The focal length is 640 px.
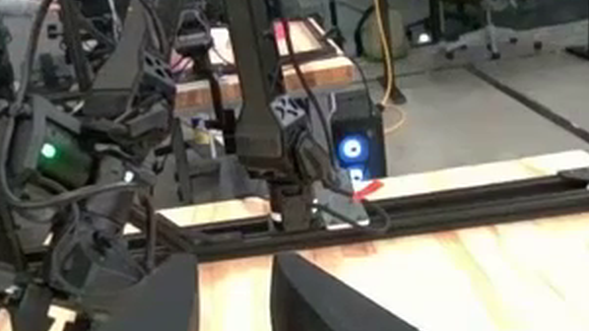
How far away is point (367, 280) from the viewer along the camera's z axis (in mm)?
689

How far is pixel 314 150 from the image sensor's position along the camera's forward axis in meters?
0.74

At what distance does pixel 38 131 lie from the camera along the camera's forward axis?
0.45 m

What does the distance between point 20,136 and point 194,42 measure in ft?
4.12

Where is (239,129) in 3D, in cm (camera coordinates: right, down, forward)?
(-6.4, -4.1, 71.8)

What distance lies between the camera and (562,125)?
11.131ft

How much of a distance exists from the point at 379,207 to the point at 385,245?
59mm

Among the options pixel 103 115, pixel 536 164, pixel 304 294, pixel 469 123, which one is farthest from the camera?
pixel 469 123

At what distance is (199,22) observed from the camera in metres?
1.67

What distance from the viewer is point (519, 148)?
3133mm

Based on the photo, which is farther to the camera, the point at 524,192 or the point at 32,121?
the point at 524,192

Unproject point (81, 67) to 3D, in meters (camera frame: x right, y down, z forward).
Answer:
(-0.678, -0.313, 1.974)

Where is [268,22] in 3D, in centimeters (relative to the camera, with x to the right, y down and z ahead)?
(-2.9, -15.0, 68.3)

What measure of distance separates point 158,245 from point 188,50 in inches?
40.02

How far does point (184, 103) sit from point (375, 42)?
9.084 ft

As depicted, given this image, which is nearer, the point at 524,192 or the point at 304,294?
the point at 304,294

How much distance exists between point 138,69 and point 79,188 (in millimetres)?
113

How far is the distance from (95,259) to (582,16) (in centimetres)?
452.8

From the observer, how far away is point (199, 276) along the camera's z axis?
0.73 metres

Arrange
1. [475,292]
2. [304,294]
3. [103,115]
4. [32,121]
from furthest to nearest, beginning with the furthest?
[475,292], [103,115], [32,121], [304,294]

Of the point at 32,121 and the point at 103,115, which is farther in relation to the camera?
the point at 103,115

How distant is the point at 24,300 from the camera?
0.46 meters

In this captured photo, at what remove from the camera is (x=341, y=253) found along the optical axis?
2.468 feet
